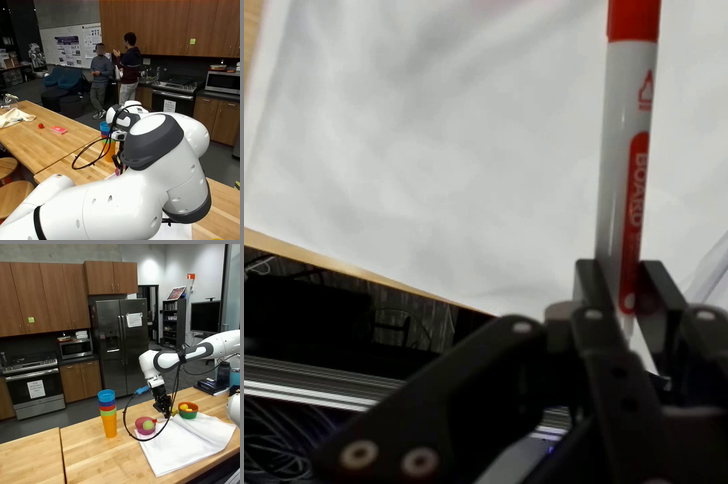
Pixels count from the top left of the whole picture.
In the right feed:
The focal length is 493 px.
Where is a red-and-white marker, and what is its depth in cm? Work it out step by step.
Pixel: (625, 162)
Endpoints: (600, 156), (647, 160)
Apparent span = √((647 - 600)² + (160 - 156)²) = 47 px
True span ≈ 1.4 cm
Depth = focal length · true span / apparent span = 493 · 1.4 / 47 = 14.7 cm
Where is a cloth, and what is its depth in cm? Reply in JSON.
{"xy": [428, 167], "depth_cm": 29.0}
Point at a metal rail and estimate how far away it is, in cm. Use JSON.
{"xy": [298, 395], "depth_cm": 45.5}
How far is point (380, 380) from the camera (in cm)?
46.6
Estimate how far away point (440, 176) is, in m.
0.294
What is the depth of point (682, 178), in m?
0.290
